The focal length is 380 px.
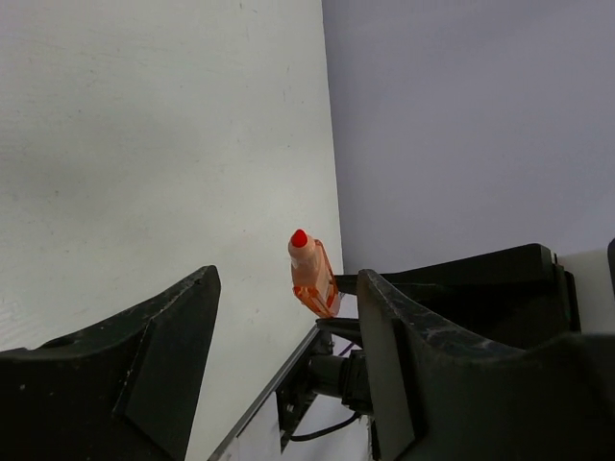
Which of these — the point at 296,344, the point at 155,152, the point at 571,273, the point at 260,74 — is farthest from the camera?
the point at 296,344

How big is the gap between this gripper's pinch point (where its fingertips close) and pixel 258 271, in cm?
32.7

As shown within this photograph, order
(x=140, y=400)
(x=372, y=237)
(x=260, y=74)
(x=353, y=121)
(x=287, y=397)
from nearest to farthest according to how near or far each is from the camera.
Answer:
(x=140, y=400), (x=260, y=74), (x=287, y=397), (x=353, y=121), (x=372, y=237)

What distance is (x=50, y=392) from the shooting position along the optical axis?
5.2cm

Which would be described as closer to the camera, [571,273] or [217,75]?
[571,273]

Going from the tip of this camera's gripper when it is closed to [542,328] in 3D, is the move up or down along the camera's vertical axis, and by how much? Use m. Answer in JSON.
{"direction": "down", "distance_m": 0.031}

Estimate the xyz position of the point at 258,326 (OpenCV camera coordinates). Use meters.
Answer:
(-0.053, 0.115, 0.472)

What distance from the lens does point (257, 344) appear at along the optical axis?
0.470 meters

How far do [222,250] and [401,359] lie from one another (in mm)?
339

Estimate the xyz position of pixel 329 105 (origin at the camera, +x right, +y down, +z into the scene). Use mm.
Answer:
(53, -235, 687)

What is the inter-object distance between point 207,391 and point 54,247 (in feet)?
0.715

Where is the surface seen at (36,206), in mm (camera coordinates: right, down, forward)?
(-162, -17, 230)

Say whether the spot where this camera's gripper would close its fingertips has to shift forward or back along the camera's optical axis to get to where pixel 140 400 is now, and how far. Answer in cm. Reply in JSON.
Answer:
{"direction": "back", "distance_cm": 7.1}

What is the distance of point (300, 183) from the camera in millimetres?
577

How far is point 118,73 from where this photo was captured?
0.922ft

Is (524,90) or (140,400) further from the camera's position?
(524,90)

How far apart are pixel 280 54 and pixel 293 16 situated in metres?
0.080

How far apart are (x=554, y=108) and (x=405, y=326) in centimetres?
69.1

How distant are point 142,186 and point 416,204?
0.565 meters

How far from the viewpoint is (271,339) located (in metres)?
0.505

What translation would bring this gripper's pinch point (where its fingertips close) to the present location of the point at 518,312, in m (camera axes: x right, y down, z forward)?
(0.122, 0.025, 0.050)

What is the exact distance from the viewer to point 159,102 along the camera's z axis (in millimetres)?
318

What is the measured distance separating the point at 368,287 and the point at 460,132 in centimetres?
64.4

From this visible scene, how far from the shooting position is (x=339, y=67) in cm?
72.4

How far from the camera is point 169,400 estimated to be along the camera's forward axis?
9.6 centimetres

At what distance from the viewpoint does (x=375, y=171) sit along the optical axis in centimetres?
75.5

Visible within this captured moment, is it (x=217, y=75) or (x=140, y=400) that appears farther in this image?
(x=217, y=75)
